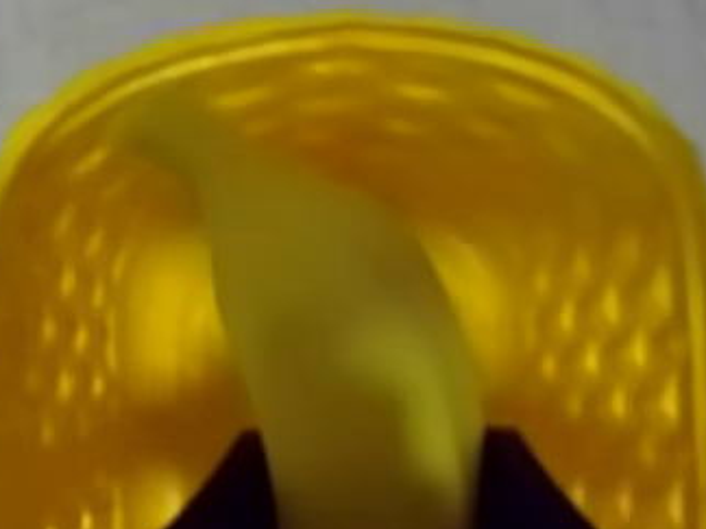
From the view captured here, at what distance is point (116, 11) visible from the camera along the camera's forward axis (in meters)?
0.299

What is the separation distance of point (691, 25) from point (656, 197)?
0.500 ft

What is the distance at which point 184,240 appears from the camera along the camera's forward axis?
27.5 cm

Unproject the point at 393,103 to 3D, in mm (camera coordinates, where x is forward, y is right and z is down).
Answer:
(229, 11, -44)

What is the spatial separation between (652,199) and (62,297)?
0.517ft

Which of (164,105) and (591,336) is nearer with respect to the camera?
(164,105)

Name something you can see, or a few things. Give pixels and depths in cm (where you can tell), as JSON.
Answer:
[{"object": "banana", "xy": [317, 310]}, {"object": "yellow basket", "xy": [57, 353], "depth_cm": 21.3}]

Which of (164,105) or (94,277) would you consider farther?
(94,277)

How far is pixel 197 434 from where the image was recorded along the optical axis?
0.272 m

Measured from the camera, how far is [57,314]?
21.3 centimetres

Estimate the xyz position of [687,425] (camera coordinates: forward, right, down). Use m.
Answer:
(0.206, 0.087, 0.042)

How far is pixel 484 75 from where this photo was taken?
212 mm

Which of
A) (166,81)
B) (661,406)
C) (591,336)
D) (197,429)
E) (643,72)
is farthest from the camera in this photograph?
(643,72)

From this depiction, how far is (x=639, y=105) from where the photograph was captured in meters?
0.204

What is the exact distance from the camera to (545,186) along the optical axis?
0.809 ft

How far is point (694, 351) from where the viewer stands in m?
0.203

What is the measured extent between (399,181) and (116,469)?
0.126 metres

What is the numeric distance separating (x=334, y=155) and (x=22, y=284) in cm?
10.4
